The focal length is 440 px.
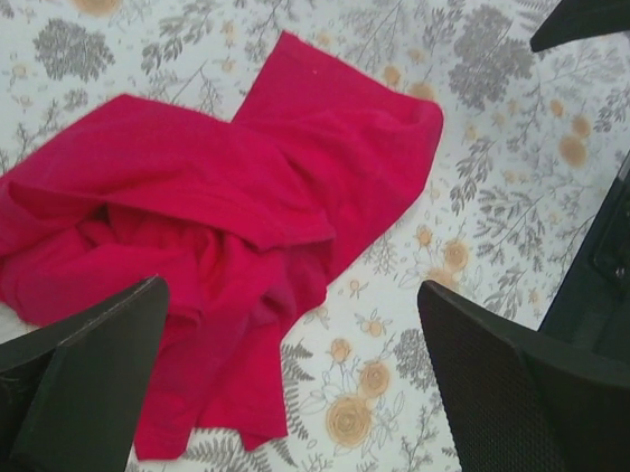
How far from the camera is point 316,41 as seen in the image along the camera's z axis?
0.441 metres

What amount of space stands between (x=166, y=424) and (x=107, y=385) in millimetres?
222

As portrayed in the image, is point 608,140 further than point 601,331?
Yes

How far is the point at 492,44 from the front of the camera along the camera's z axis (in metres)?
0.525

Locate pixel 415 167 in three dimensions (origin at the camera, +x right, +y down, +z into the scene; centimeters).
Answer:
(9.2, -6.3, 40.8)

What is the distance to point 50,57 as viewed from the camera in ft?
1.146

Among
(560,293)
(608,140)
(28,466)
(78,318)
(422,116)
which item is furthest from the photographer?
(608,140)

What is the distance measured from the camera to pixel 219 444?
0.325 metres

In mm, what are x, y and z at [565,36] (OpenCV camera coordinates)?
(192, -153, 343)

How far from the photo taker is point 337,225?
38.5 centimetres

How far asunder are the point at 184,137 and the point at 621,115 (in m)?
0.555

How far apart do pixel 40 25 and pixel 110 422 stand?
0.380m

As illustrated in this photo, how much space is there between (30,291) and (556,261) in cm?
48.9

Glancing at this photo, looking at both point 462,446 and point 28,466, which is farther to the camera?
point 462,446

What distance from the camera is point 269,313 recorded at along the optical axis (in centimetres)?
32.1

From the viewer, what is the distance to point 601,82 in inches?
22.60

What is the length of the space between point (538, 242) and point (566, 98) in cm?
19.9

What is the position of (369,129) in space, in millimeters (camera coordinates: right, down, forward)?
(50, -99, 408)

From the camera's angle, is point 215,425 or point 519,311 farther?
point 519,311

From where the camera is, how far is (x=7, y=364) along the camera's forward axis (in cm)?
7.3

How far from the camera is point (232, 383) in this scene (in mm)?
323

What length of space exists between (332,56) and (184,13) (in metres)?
0.147

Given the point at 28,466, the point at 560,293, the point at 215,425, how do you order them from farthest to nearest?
1. the point at 560,293
2. the point at 215,425
3. the point at 28,466
